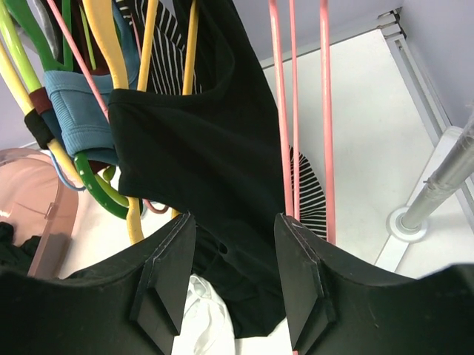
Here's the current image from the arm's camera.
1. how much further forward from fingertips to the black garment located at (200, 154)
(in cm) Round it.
around 11 cm
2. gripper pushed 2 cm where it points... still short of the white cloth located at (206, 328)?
yes
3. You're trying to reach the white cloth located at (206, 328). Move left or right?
left
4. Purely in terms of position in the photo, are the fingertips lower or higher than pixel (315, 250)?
higher
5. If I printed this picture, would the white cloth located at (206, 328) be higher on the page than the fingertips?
no
